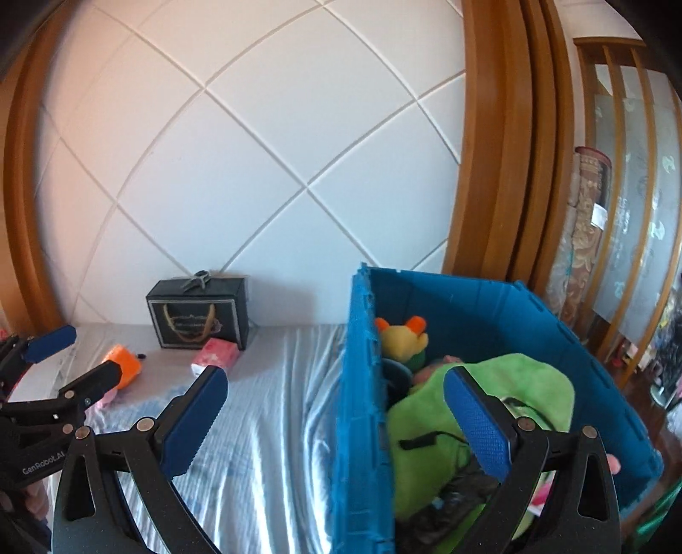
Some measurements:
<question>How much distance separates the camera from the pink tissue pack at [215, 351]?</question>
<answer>60.0 centimeters</answer>
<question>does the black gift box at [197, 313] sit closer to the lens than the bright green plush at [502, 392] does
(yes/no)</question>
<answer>no</answer>
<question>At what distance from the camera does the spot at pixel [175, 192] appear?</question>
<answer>53.4 centimeters</answer>
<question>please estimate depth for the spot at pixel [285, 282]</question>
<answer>72.4 centimeters</answer>
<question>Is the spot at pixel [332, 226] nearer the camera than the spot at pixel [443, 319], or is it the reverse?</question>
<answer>the spot at pixel [443, 319]</answer>
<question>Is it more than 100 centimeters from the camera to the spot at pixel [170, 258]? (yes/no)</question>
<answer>no</answer>
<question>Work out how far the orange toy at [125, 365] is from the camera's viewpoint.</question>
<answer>47.9 centimeters</answer>
